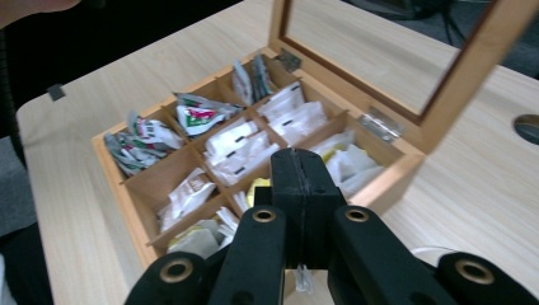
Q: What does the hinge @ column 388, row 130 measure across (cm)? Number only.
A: 1.9
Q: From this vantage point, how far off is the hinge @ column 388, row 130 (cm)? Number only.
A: 24.8
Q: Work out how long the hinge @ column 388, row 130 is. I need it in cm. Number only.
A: 3.8
